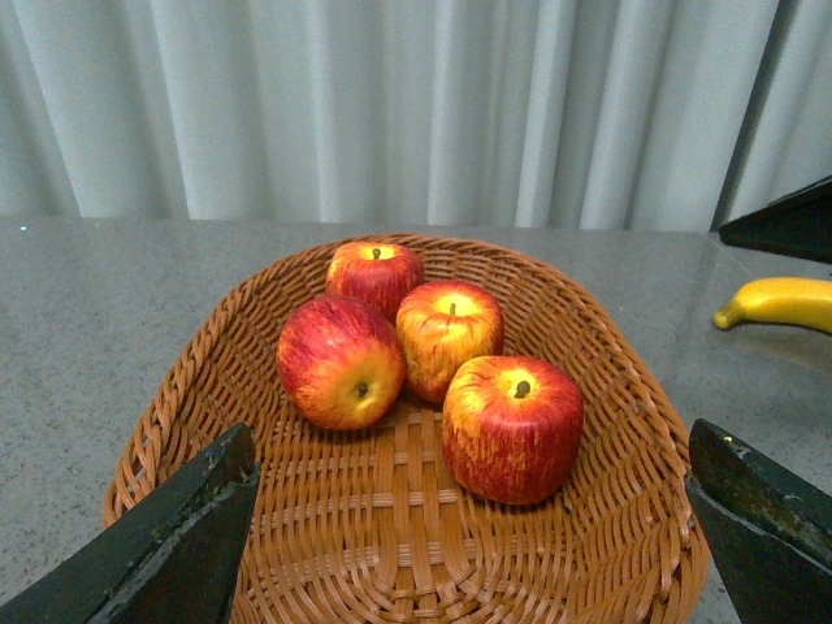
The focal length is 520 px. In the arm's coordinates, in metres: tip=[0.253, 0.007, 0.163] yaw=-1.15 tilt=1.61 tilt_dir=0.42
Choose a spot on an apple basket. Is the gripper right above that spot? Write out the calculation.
Apple basket: at (416, 547)
Spot straight below the gripper: below the picture
Error right in the picture ≈ -0.004 m
Error up in the picture ≈ 0.084 m
Picture right, in the arm's axes = (cos(yaw), sin(yaw)) = (cos(-1.15), sin(-1.15)) = (0.408, -0.913)
Picture up, in the arm's axes = (-sin(yaw), cos(yaw)) = (0.913, 0.408)
Move = error right × picture right + error up × picture up = -0.004 × (0.408, -0.913) + 0.084 × (0.913, 0.408) = (0.075, 0.038) m
Target = tip + move = (0.253, 0.007) + (0.075, 0.038) = (0.328, 0.045) m
Length of the move = √(0.075² + 0.038²) = 0.084 m
Lined up (within 0.02 m)? 0.084 ≥ 0.02, so no
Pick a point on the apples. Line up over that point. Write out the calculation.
Apples: at (514, 421)
Spot straight below the gripper: below the picture
Error right in the picture ≈ 0.038 m
Error up in the picture ≈ 0.104 m
Picture right, in the arm's axes = (cos(yaw), sin(yaw)) = (cos(-1.15), sin(-1.15)) = (0.408, -0.913)
Picture up, in the arm's axes = (-sin(yaw), cos(yaw)) = (0.913, 0.408)
Move = error right × picture right + error up × picture up = 0.038 × (0.408, -0.913) + 0.104 × (0.913, 0.408) = (0.110, 0.008) m
Target = tip + move = (0.253, 0.007) + (0.110, 0.008) = (0.363, 0.015) m
Length of the move = √(0.110² + 0.008²) = 0.110 m
Lined up to begin with (within 0.02 m)? 0.110 ≥ 0.02, so no
